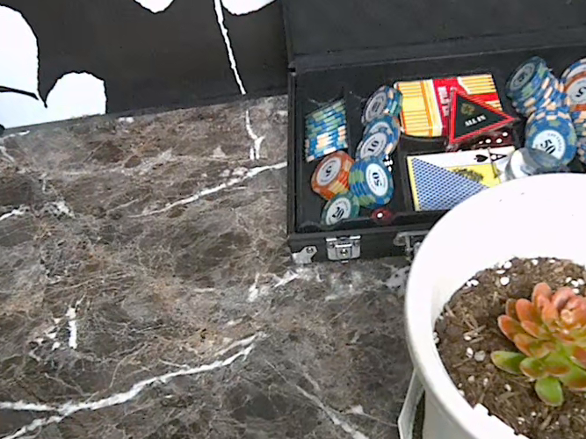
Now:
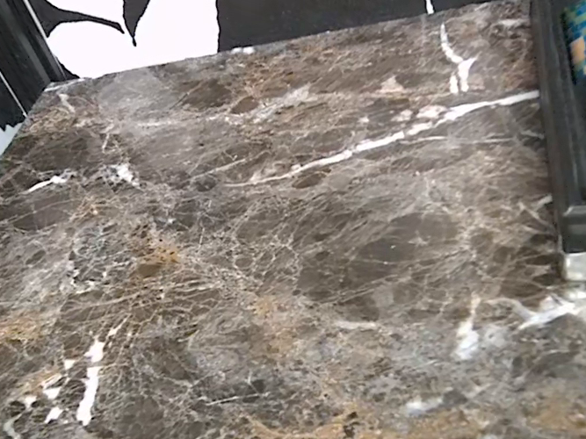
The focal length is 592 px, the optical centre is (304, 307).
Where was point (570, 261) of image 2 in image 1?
[294, 256]
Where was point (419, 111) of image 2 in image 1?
[233, 170]
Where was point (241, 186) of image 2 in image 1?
[137, 217]
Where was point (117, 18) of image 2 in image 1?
[33, 91]
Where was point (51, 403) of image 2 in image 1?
[52, 340]
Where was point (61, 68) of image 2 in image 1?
out of view
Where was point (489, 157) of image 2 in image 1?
[267, 200]
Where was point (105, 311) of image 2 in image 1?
[71, 291]
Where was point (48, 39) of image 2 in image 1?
out of view
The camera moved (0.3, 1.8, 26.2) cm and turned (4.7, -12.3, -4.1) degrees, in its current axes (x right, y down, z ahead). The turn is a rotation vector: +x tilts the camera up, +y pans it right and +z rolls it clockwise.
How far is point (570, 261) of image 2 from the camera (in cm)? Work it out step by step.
Match in image 1: (294, 256)
Lens distortion: small
With the camera's turn undone = (294, 256) rotated by (-4.7, 12.3, 4.1) degrees = (424, 308)
Shift in x = 424 − 570 = -146 px
Pixels from centre = 424 − 304 = 120 px
Depth = (focal length × move right − pixels from centre × move ahead) / shift = (592 × 0.3 − 120 × 26.2) / (-146) = (177.6 − 3144) / (-146) = -2966.4 / (-146) = 20.3 cm
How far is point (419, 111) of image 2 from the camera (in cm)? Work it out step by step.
Match in image 1: (233, 170)
Lens distortion: small, but non-square pixels can throw off triangulation
Depth by eye ≈ 29.8 cm
